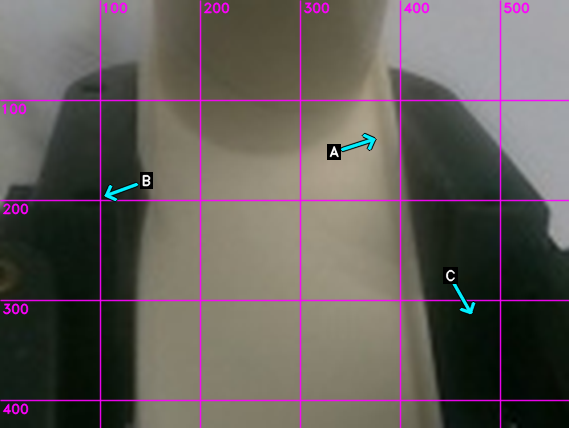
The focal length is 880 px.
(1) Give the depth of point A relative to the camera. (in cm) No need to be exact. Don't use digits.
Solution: ten centimetres
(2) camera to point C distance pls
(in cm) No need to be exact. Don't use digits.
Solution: eight centimetres
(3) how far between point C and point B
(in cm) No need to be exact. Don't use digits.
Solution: three centimetres
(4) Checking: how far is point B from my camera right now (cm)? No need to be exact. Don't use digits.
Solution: eight centimetres
